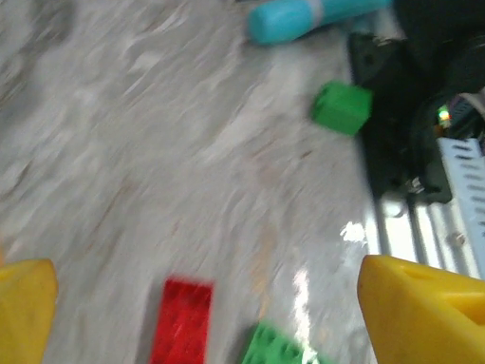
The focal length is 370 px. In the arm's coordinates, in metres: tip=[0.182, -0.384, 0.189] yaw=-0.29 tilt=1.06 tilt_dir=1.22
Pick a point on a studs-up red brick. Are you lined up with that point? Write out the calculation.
Studs-up red brick: at (181, 333)
Where the gripper would land if it went straight down: (176, 347)
Gap right in the picture ≈ 0.002 m
Gap up in the picture ≈ 0.008 m
Picture right, in the arm's axes = (cos(yaw), sin(yaw)) = (cos(-0.29), sin(-0.29)) = (0.958, -0.286)
Picture up, in the arm's axes = (-sin(yaw), cos(yaw)) = (0.286, 0.958)
Move = gap right × picture right + gap up × picture up = 0.002 × (0.958, -0.286) + 0.008 × (0.286, 0.958) = (0.004, 0.007) m
New position = tip + move = (0.182, -0.384) + (0.004, 0.007) = (0.186, -0.377) m
Distance to move = √(0.004² + 0.007²) = 0.008 m
Lined up (within 0.02 m)? 0.008 < 0.02, so yes
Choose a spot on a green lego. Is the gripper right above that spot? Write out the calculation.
Green lego: at (342, 105)
Where the gripper would land if it went straight down: (176, 347)
Gap right in the picture ≈ 0.135 m
Gap up in the picture ≈ 0.187 m
Picture right, in the arm's axes = (cos(yaw), sin(yaw)) = (cos(-0.29), sin(-0.29)) = (0.958, -0.286)
Picture up, in the arm's axes = (-sin(yaw), cos(yaw)) = (0.286, 0.958)
Move = gap right × picture right + gap up × picture up = 0.135 × (0.958, -0.286) + 0.187 × (0.286, 0.958) = (0.183, 0.141) m
New position = tip + move = (0.182, -0.384) + (0.183, 0.141) = (0.365, -0.243) m
Distance to move = √(0.183² + 0.141²) = 0.231 m
Lined up (within 0.02 m)? 0.231 ≥ 0.02, so no
